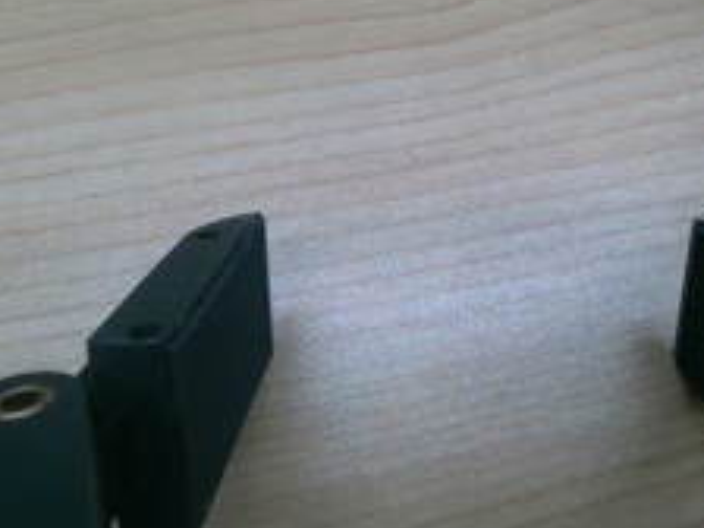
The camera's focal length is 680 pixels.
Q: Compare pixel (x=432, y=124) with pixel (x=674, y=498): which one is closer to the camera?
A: Pixel (x=674, y=498)
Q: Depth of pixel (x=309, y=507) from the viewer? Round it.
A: 10 cm
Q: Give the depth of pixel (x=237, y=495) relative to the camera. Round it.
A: 10 cm
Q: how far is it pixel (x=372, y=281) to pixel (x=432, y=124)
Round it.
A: 3 cm
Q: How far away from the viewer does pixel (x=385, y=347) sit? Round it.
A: 11 cm
